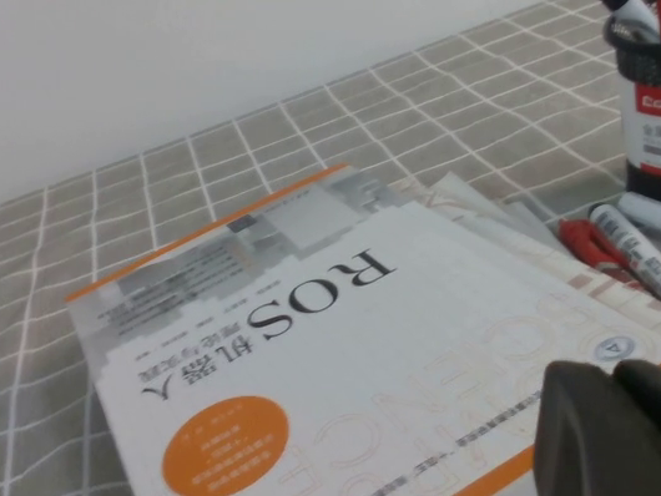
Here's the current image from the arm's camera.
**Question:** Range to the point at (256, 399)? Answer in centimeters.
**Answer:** The depth is 31.7 centimeters.

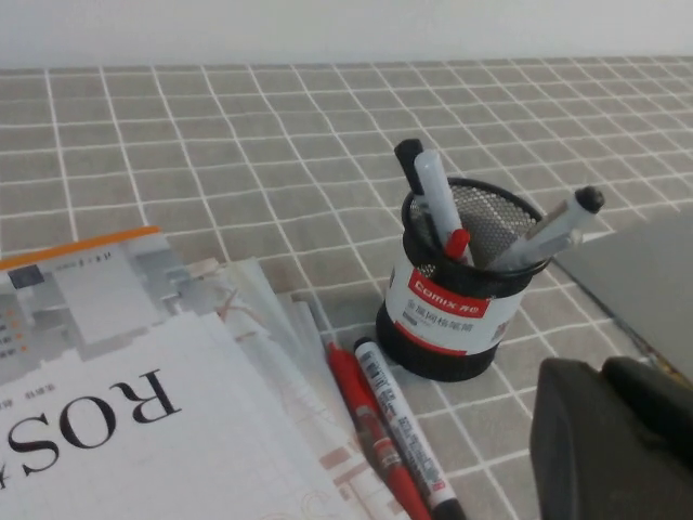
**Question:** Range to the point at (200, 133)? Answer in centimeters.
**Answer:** The depth is 63.3 centimeters.

